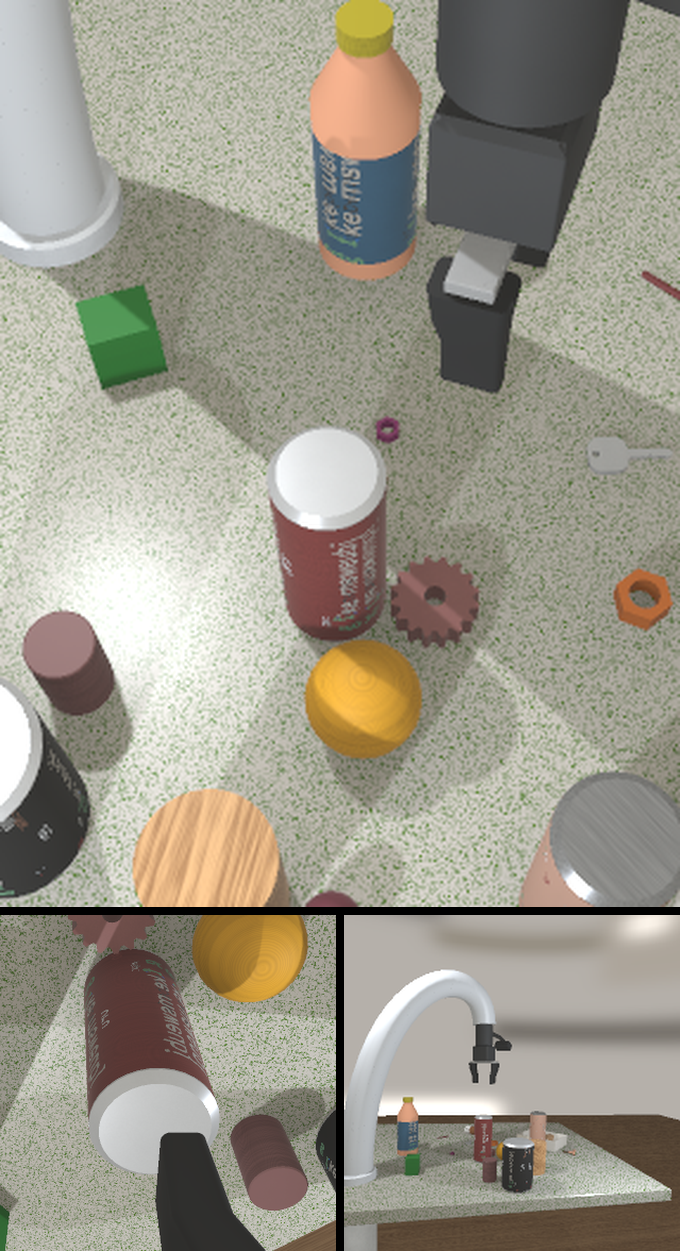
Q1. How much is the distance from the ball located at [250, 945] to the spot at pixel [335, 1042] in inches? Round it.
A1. Approximately 5 in.

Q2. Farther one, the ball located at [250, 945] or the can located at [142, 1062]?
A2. The ball.

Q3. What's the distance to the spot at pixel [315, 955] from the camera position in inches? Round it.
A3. Approximately 15 in.

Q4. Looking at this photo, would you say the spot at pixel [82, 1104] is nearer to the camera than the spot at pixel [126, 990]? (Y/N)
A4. N.

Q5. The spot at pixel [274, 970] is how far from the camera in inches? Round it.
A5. Approximately 12 in.

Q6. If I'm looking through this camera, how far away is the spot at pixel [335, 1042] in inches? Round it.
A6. Approximately 16 in.

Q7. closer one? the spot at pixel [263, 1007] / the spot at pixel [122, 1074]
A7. The spot at pixel [122, 1074].

